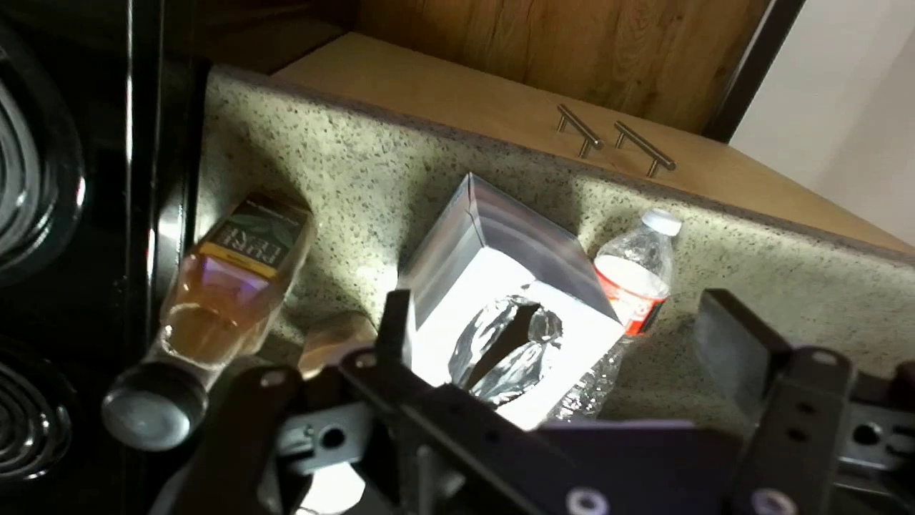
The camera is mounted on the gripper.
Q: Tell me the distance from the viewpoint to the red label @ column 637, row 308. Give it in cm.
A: Around 41 centimetres.
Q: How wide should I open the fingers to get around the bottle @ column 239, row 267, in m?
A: About 0.06 metres across.
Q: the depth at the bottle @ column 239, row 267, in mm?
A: Close to 311 millimetres.
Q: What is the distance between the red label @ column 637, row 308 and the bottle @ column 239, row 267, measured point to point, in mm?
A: ~285 millimetres
